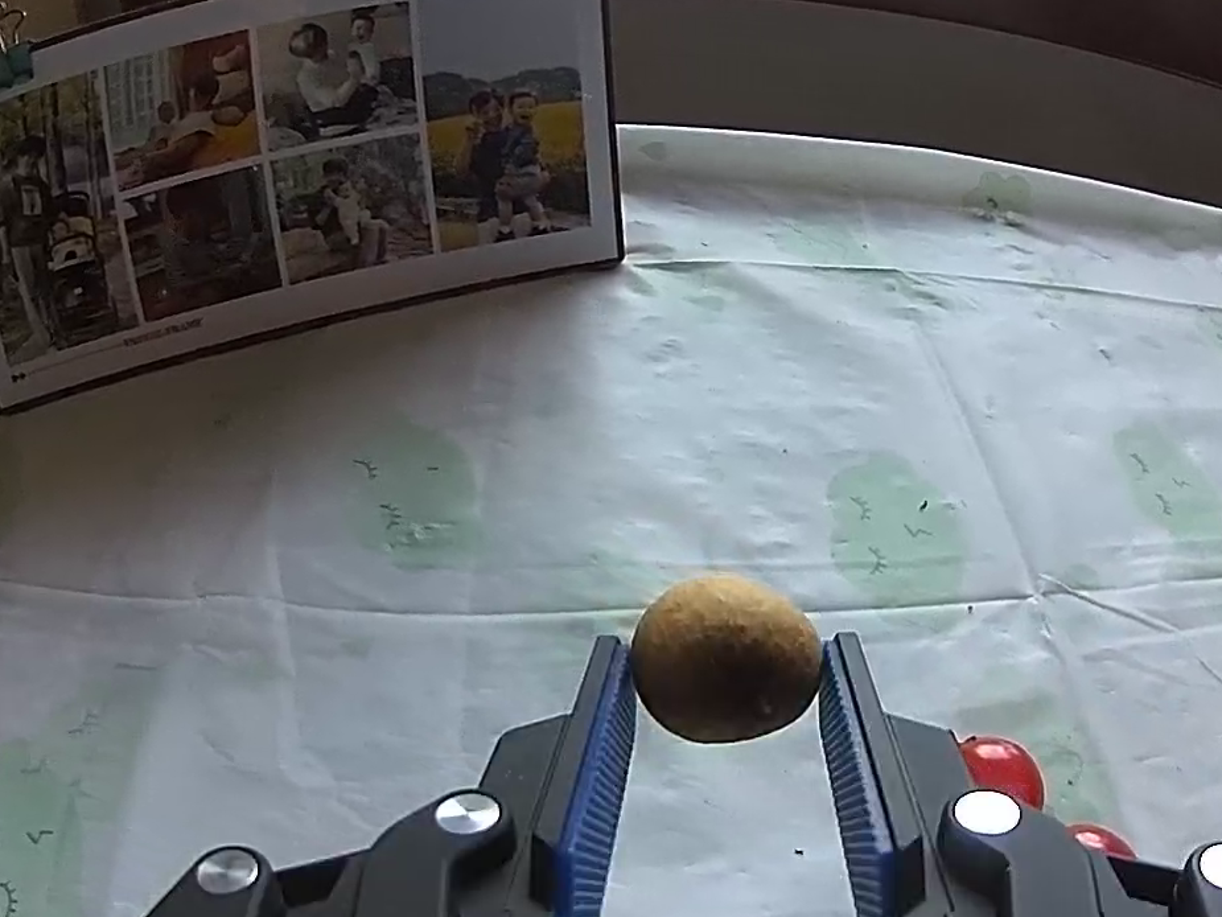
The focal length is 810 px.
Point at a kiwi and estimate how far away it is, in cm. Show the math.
Position in the image: (723, 656)
Edge pixels: (632, 658), (821, 658)
Apparent span = 821 - 632 = 189 px
Physical span: about 2.8 cm
Distance from the camera = focal length * physical span / apparent span = 810 * 2.8 / 189 = 12.0 cm
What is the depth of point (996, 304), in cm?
36.4
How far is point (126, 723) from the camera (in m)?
0.166
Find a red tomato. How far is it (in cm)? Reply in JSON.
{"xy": [1002, 764], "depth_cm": 16.7}
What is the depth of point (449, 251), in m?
0.318
